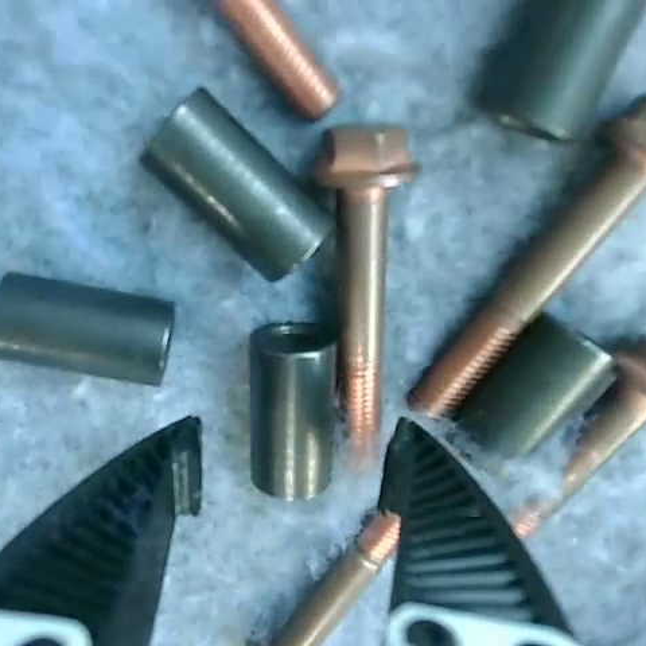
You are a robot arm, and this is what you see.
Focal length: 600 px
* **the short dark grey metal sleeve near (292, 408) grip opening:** 2 centimeters
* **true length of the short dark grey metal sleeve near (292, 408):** 4 centimeters
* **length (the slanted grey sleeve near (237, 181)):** 3 centimeters
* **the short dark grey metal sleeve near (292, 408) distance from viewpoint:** 12 centimeters
